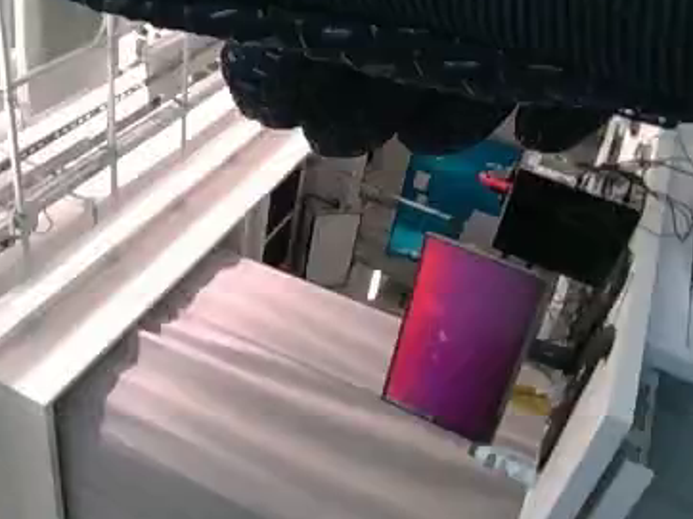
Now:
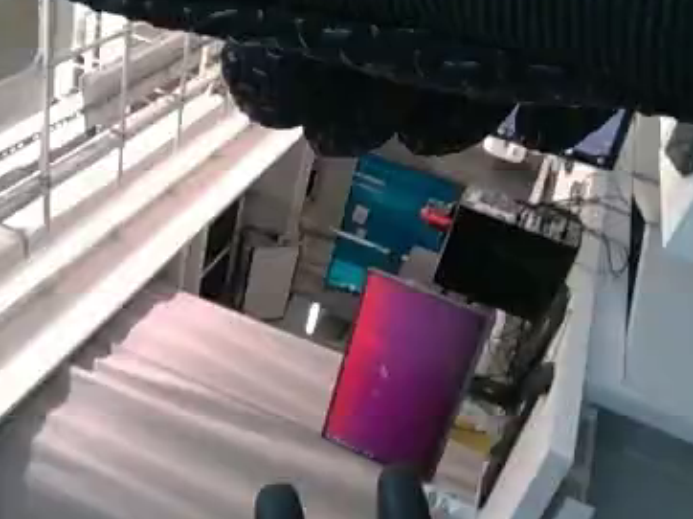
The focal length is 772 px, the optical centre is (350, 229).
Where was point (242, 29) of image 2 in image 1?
on the gripper
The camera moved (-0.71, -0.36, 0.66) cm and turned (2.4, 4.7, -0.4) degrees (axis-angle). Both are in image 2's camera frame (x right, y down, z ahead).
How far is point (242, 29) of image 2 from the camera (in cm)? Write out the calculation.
Same point in image 1: it moves with the camera, so can't triangulate
Depth: about 7.8 cm
